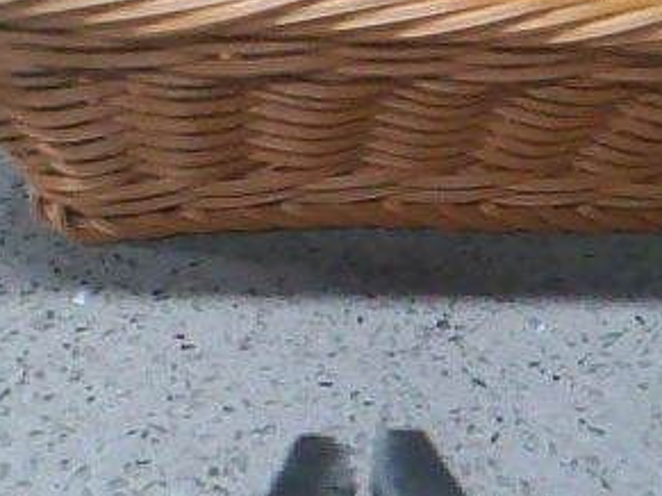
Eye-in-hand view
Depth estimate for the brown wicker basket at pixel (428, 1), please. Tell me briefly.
Estimated at 16.8 cm.
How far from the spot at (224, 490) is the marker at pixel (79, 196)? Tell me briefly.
No marker in view, so I can't say.
